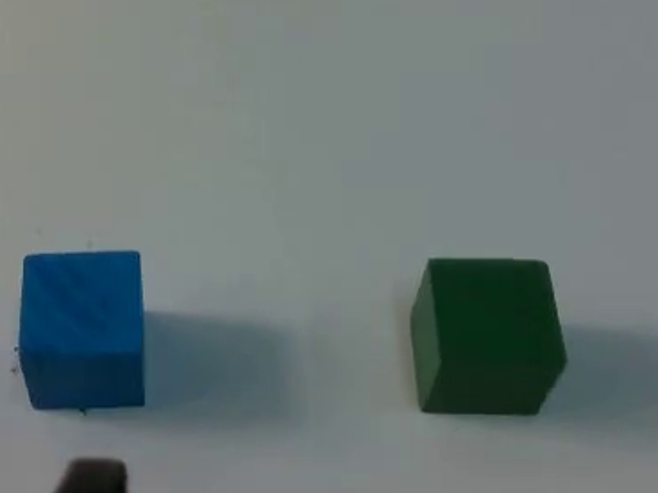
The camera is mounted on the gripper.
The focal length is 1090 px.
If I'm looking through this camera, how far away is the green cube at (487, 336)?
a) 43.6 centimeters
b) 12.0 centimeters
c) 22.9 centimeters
a
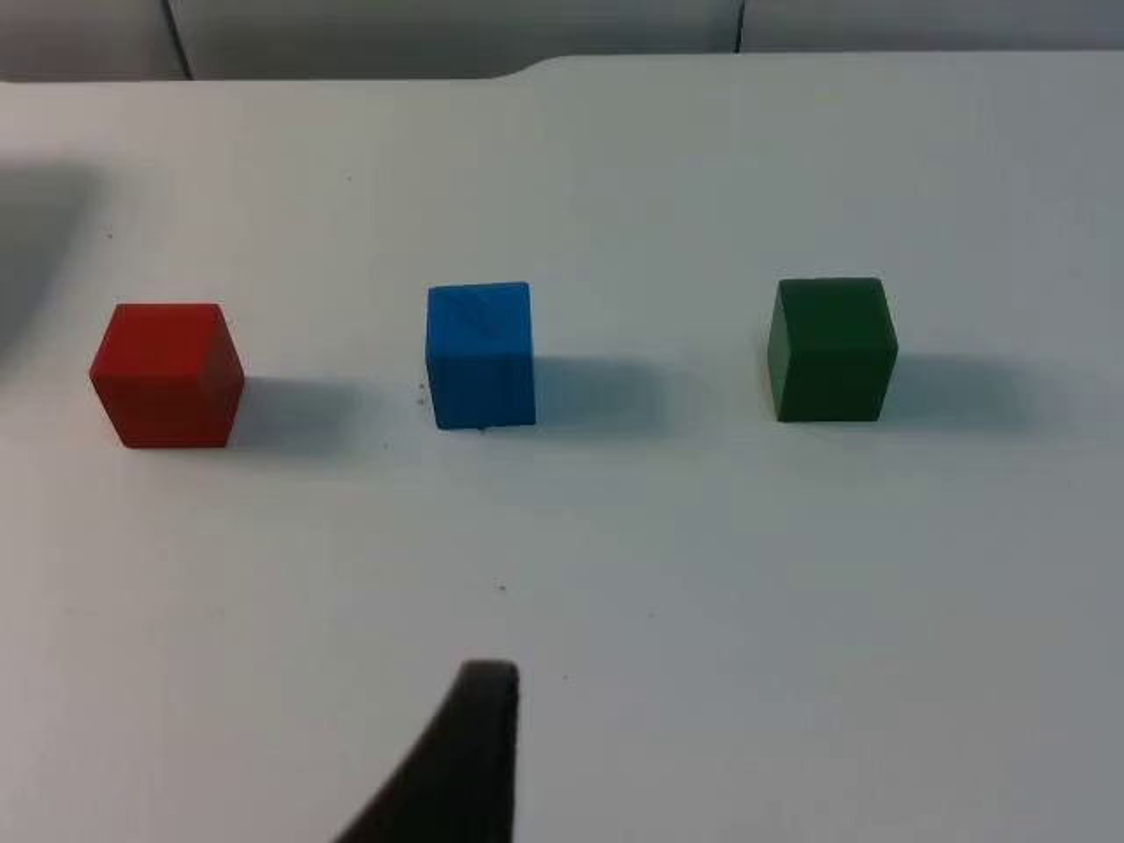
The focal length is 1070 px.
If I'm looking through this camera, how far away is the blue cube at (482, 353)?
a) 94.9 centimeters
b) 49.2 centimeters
b
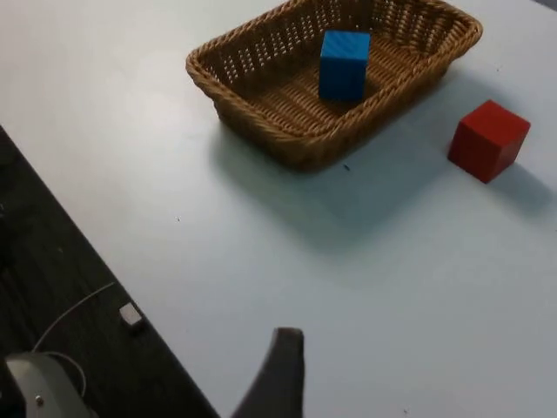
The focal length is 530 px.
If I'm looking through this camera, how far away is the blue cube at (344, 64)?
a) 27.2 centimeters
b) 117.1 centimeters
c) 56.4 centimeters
c
